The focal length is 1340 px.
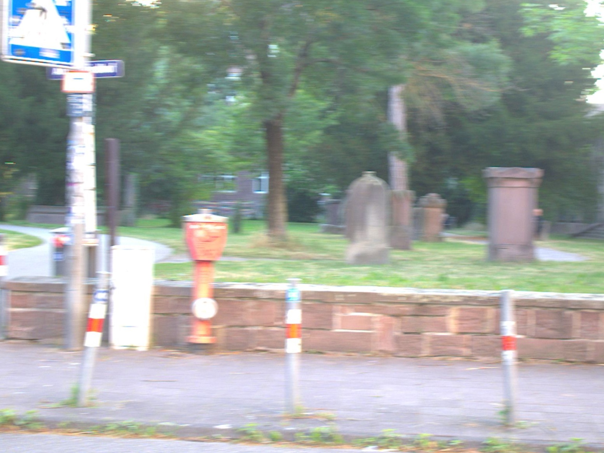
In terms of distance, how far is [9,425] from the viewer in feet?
29.5

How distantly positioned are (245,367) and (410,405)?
6.51 feet

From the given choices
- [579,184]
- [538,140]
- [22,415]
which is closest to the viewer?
[22,415]

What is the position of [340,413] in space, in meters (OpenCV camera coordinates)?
(0.29, 1.36, 9.83)

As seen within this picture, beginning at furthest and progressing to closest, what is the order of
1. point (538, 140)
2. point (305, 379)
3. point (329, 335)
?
point (538, 140) → point (329, 335) → point (305, 379)

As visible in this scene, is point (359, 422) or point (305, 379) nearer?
point (359, 422)

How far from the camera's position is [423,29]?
90.8 ft

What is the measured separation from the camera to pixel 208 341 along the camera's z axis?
39.4ft

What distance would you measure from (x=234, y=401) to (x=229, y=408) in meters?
0.34

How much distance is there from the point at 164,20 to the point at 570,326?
58.5ft

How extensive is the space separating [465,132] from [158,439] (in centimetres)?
4217

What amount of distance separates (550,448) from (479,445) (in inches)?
18.4

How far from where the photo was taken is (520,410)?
9.17 meters

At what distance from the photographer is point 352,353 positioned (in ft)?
40.1

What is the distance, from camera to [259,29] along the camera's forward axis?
27238 mm

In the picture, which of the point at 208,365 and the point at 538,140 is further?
the point at 538,140

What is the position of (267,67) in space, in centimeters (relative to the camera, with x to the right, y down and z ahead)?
(-71, -329, 2785)

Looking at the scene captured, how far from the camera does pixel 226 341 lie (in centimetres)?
1232

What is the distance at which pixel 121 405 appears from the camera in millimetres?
9910

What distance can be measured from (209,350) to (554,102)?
1603 inches

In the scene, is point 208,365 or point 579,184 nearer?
point 208,365

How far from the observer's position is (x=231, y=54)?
27850mm

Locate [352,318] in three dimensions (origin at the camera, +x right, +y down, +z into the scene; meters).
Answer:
(0.46, 0.83, 12.22)
